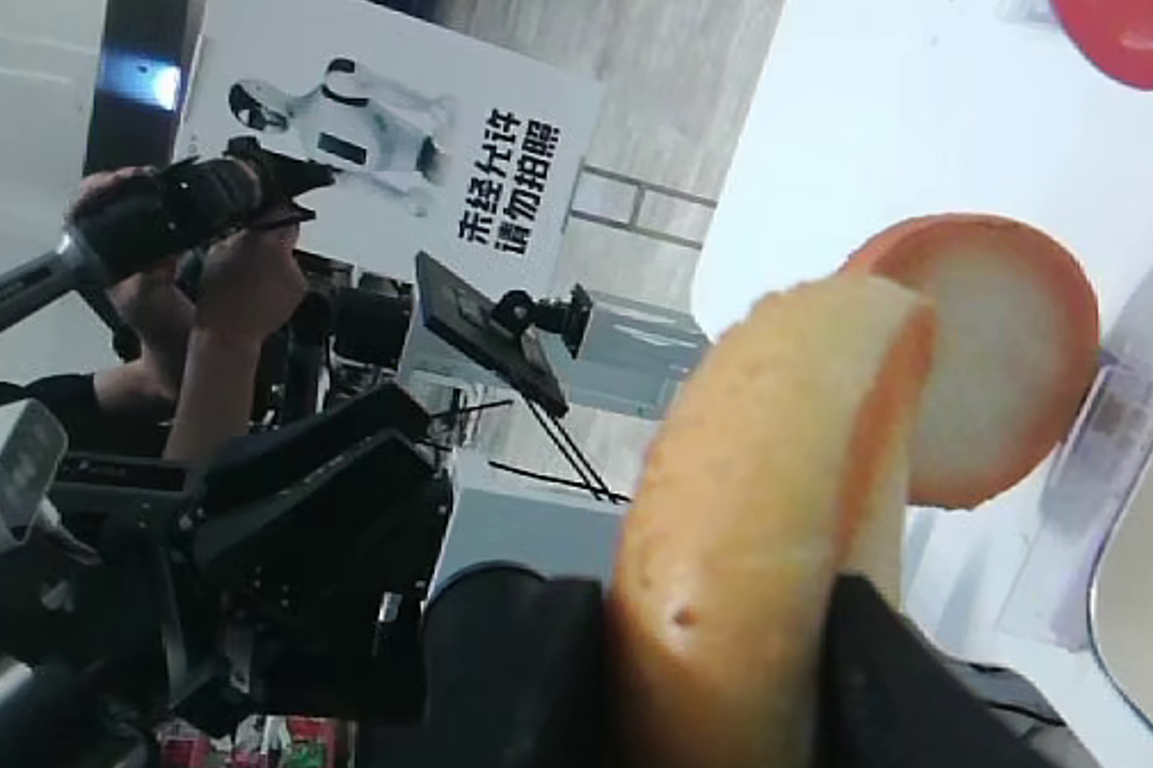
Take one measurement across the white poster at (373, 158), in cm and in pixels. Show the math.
Real size ≈ 68.6 cm
Edge pixels: (339, 260), (419, 21)
Size in pixels = √((419 − 339)² + (260 − 21)²) = 252 px
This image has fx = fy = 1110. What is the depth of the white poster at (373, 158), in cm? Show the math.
Distance = focal length × real size / size in pixels = 1110 × 68.6 / 252 = 302.2 cm
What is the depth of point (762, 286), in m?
0.66
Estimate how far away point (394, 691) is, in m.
1.10
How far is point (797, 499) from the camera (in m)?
0.10
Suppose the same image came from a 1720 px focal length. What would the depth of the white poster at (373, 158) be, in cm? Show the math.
Distance = focal length × real size / size in pixels = 1720 × 68.6 / 252 = 468.2 cm
